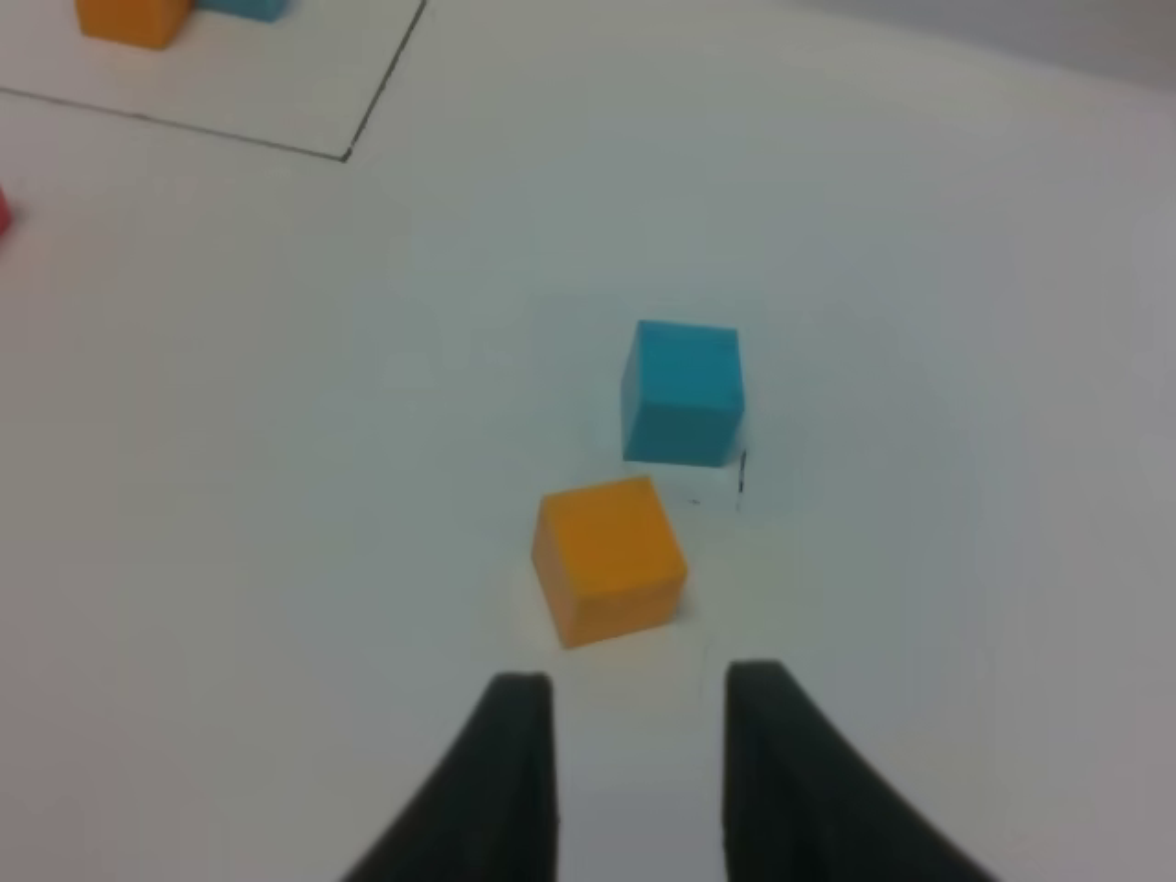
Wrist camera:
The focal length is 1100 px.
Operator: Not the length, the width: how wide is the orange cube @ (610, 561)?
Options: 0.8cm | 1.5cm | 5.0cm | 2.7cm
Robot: 5.0cm
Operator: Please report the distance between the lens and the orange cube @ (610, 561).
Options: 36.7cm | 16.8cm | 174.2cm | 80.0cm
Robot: 36.7cm
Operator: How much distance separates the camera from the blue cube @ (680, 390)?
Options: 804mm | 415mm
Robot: 415mm
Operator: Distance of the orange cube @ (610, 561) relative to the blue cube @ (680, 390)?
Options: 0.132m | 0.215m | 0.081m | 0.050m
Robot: 0.081m
